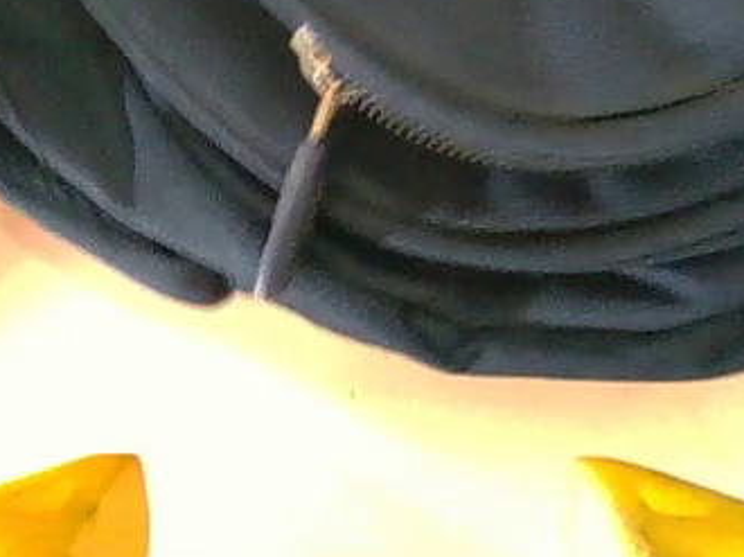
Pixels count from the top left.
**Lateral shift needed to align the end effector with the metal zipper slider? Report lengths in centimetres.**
0.9 centimeters to the left

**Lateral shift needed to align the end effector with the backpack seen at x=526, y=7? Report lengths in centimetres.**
2.1 centimeters to the right

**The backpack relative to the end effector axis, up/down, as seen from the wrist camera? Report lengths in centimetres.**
4.3 centimeters up

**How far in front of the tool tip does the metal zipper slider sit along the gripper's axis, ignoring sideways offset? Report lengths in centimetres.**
approximately 5.2 centimeters

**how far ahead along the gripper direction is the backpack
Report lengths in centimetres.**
approximately 3.9 centimeters

